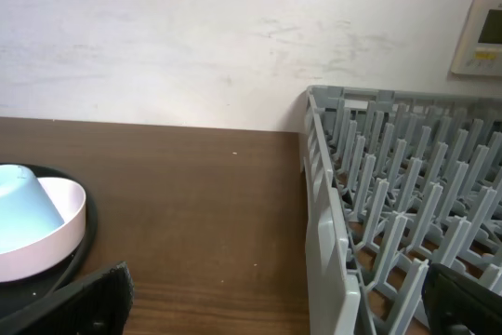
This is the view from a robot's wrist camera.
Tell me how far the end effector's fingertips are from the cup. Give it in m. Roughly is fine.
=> 0.28m.
